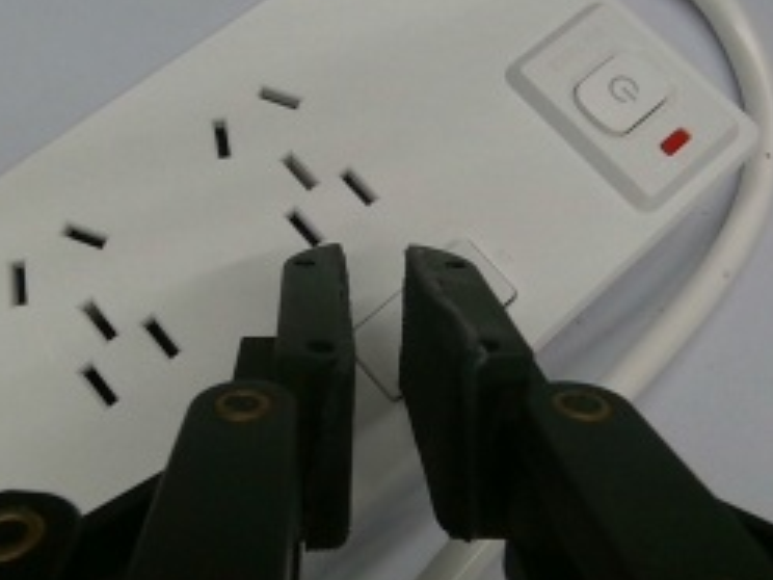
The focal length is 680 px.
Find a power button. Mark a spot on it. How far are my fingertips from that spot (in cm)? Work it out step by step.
Where the fingertips would meet: at (387, 311), depth ≈ 11.2 cm
Power button: at (621, 88), depth ≈ 12.7 cm
Ahead = object depth - fingertip depth = 12.7 - 11.2 = 1.5 cm
Right of the fingertips ≈ 4.6 cm
Down from the fingertips ≈ -4.2 cm
Distance = √(ahead² + right² + down²) = √(1.5² + 4.6² + (-4.2)²) = 6.4 cm
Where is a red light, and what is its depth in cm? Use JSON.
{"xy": [677, 138], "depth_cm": 12.5}
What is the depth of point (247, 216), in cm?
12.0
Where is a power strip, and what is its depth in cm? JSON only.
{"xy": [441, 104], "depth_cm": 12.8}
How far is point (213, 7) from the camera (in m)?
0.161
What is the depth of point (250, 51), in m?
0.130
